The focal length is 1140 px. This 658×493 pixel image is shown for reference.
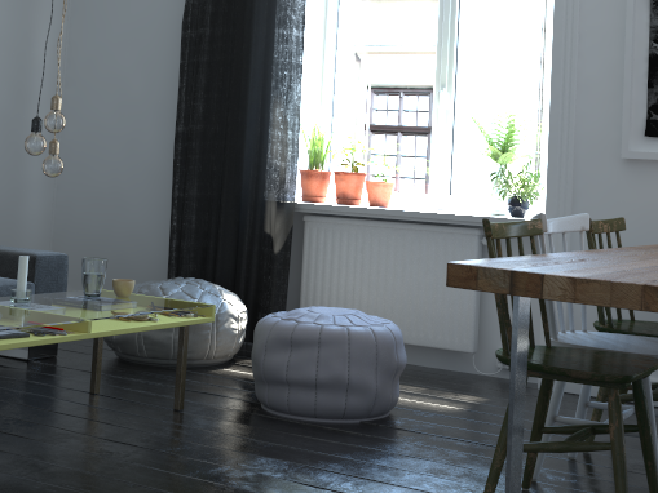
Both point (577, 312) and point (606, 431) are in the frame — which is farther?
point (577, 312)

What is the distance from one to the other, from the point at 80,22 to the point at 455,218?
9.05 feet

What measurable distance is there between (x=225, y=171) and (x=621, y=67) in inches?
84.8

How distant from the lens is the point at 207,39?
6.14m

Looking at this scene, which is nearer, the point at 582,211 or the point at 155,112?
the point at 582,211

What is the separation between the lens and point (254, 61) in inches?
236

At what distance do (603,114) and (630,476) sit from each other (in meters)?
1.91

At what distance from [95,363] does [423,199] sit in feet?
7.32

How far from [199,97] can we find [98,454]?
282 centimetres

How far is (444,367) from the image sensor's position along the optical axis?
5771 mm

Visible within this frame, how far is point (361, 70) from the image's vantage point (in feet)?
21.0

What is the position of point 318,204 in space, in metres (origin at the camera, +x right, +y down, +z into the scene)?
(-0.05, -0.22, 5.94)

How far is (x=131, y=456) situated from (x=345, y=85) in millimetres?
3203

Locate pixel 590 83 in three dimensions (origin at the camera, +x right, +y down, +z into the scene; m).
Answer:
(1.21, -0.75, 5.22)

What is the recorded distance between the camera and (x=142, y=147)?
21.6 ft

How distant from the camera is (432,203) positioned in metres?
6.17

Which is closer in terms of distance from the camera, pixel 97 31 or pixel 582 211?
pixel 582 211

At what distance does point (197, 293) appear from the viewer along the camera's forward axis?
17.8 ft

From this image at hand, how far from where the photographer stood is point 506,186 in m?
5.54

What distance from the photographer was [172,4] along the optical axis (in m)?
6.46

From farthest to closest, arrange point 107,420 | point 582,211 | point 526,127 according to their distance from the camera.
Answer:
point 526,127 → point 582,211 → point 107,420

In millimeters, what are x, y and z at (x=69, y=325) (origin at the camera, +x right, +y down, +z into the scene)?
(-870, 260, 3896)

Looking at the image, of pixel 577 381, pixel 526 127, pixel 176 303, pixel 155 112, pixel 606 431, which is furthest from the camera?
pixel 176 303
